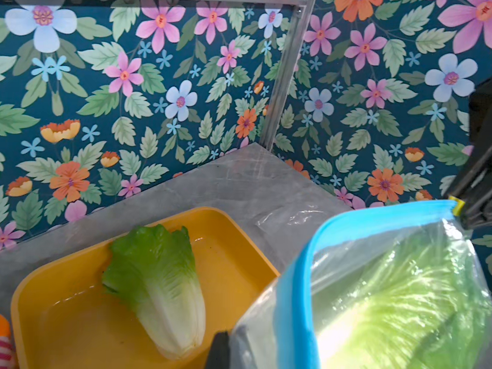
which way would the cabbage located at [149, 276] have to go, left or right, to be in the middle of the frame horizontally? right
If the gripper fingers can only open to 60 mm, is the cabbage narrow enough to fit between them? no
